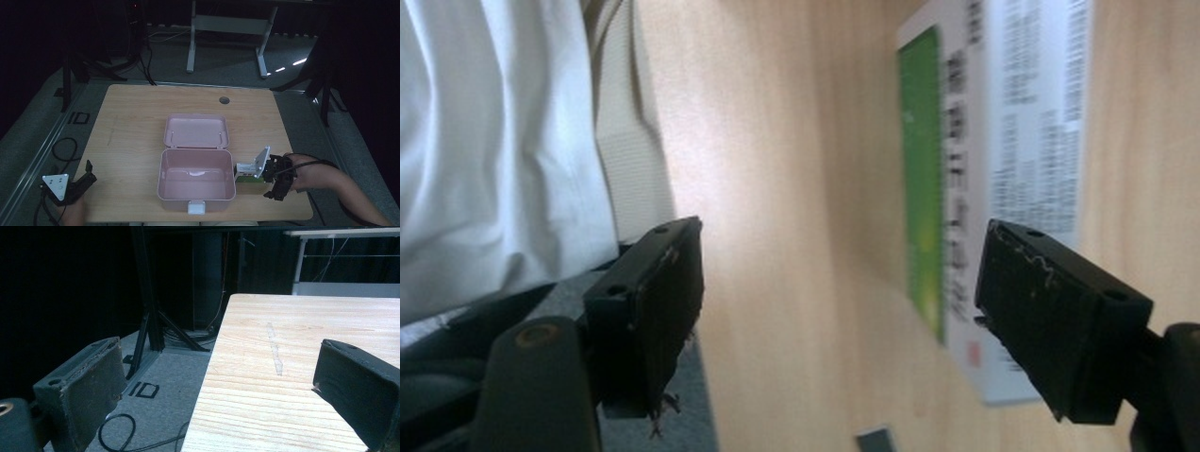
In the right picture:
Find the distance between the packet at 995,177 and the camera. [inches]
4.9 inches
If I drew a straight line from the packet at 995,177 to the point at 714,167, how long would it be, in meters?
0.136 meters
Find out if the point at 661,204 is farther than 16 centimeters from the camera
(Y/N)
Y
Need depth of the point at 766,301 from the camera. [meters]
0.230 meters
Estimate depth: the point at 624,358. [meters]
0.068 meters
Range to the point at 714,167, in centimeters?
21.1 centimeters
